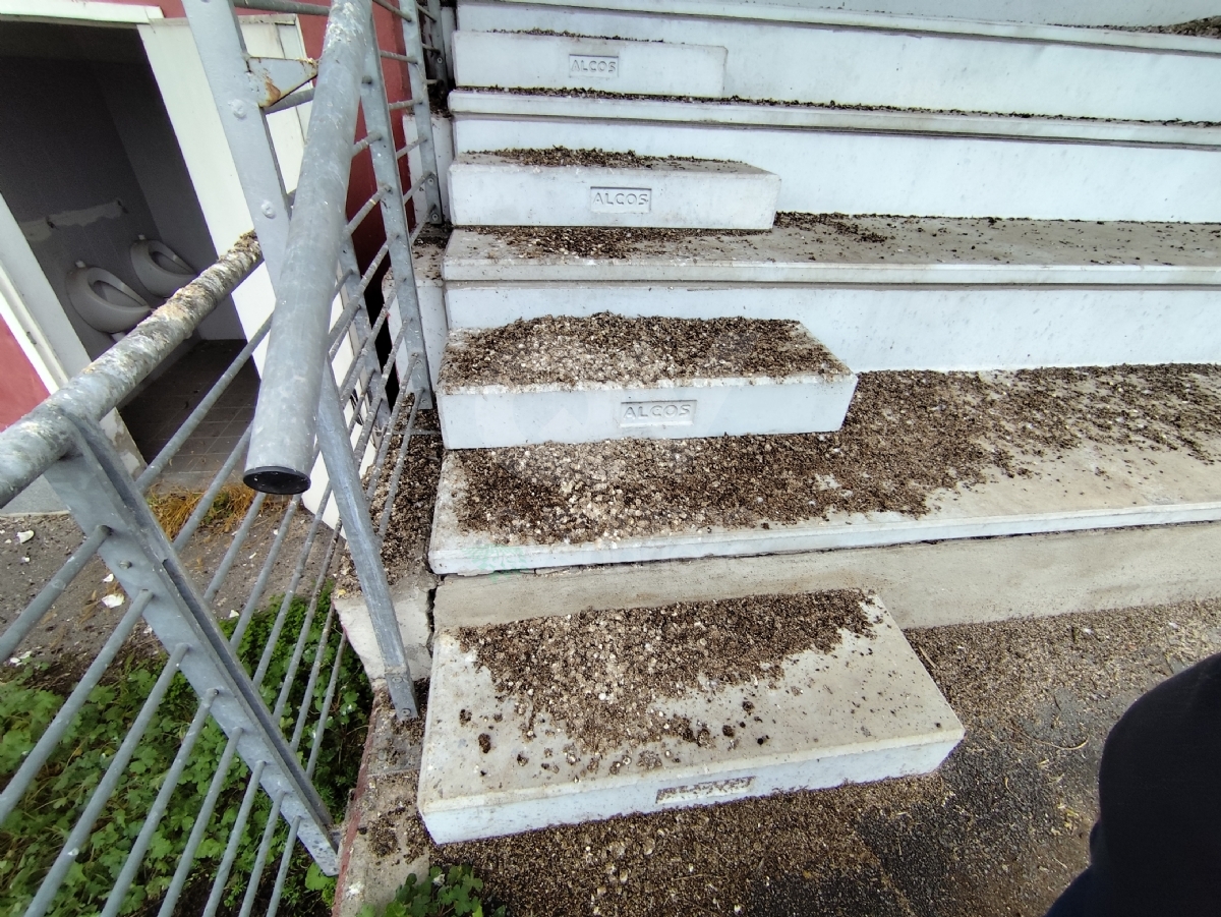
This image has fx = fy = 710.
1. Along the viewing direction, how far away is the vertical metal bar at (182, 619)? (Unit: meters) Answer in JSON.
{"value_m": 1.21}
